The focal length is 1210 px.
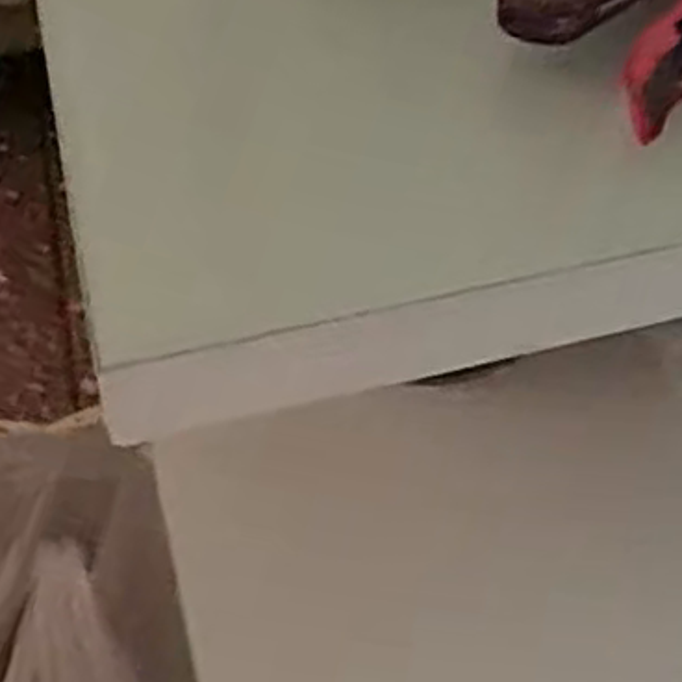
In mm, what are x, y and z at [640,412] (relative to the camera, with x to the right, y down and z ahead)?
(89, 21, 361)

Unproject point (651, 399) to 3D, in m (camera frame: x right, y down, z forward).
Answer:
(0.093, 0.017, 0.361)

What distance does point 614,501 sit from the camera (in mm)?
366

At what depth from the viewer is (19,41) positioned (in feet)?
3.349

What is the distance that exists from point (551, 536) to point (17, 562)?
0.515 ft

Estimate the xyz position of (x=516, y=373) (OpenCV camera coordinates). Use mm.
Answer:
(53, 10, 367)

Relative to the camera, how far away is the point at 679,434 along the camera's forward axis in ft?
1.180

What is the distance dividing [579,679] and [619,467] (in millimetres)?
66

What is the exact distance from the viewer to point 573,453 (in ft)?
1.199

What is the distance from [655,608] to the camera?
0.369 metres

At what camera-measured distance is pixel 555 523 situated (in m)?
0.369

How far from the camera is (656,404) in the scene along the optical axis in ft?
1.182

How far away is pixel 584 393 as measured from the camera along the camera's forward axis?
363 millimetres

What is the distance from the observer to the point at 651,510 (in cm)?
36.6
